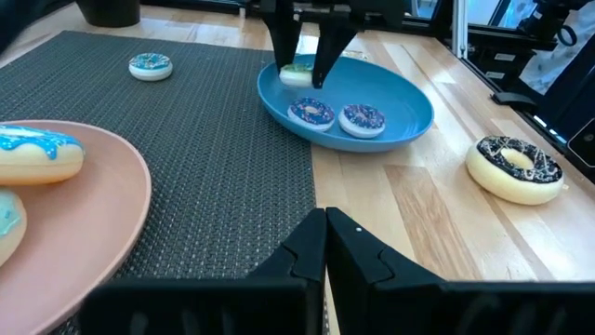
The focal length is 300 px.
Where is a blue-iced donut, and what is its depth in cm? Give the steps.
Pixel: (310, 113)
Endpoints: (292, 104), (332, 124)
Apparent size = sqrt((332 - 292)**2 + (124 - 104)**2) = 45 px
Actual size ~ 4.6 cm
Depth = focal length * actual size / apparent size = 300 * 4.6 / 45 = 30.7 cm
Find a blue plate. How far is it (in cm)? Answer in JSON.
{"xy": [360, 83], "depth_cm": 38.6}
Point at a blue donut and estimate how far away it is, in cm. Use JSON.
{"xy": [363, 114], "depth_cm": 31.2}
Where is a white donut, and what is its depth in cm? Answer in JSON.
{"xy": [511, 167], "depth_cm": 26.0}
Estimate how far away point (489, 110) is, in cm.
39.8
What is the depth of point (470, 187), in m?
0.276
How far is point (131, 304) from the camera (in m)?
0.035
